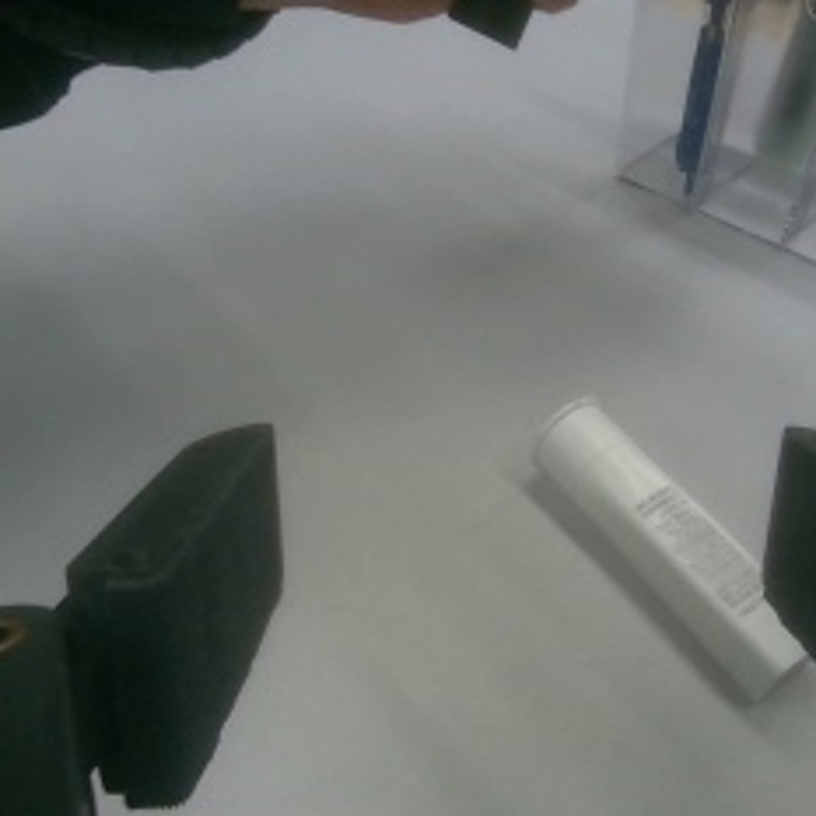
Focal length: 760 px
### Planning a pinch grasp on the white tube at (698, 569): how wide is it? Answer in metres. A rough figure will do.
0.02

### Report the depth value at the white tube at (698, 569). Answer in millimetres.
187

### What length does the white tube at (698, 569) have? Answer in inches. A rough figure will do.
3

